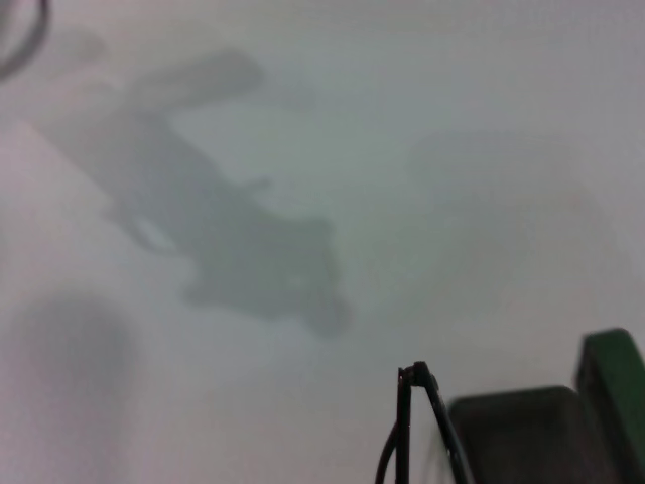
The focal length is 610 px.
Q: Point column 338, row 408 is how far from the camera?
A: About 30.7 centimeters from the camera.
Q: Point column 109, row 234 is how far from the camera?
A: About 36.3 centimeters from the camera.
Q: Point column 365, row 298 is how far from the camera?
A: About 34.3 centimeters from the camera.
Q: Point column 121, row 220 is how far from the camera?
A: About 36.9 centimeters from the camera.
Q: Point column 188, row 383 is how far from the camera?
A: About 31.3 centimeters from the camera.
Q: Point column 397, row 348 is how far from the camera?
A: About 32.7 centimeters from the camera.
